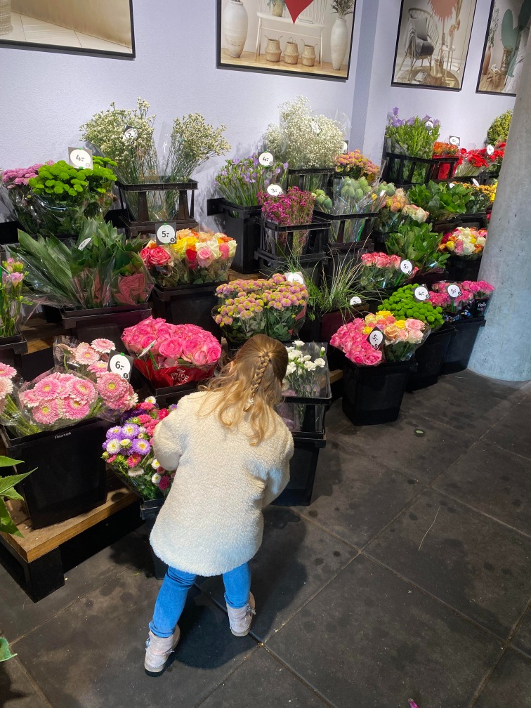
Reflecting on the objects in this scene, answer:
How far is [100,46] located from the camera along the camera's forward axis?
107 inches

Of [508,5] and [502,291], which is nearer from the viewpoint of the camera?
[502,291]

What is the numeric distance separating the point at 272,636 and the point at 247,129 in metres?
3.17

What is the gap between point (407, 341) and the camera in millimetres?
2730

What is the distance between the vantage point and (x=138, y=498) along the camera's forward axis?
208 cm

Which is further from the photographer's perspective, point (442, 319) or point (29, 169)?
point (442, 319)

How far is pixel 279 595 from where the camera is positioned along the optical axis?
6.15ft

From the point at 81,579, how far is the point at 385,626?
1.14m

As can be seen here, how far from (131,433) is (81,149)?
62.4 inches

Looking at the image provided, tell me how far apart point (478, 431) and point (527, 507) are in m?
0.61

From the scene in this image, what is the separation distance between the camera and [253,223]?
3260 mm

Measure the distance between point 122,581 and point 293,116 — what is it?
3.09 metres

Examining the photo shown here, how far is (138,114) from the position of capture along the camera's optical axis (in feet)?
9.71

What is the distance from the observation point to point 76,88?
8.93 ft

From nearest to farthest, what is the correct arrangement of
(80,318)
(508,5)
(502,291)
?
(80,318), (502,291), (508,5)

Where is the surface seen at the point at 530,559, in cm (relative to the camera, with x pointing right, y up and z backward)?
(111, -86, -210)

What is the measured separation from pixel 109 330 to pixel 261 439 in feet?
4.08

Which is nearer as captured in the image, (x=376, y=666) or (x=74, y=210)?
(x=376, y=666)

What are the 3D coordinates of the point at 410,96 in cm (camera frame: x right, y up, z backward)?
(133, 236, -460)

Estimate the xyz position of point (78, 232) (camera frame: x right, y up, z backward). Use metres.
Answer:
(-0.92, 0.60, -2.48)

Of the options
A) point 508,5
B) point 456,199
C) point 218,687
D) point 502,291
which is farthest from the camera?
point 508,5

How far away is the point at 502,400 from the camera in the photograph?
3.27m

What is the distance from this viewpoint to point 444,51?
15.5 feet
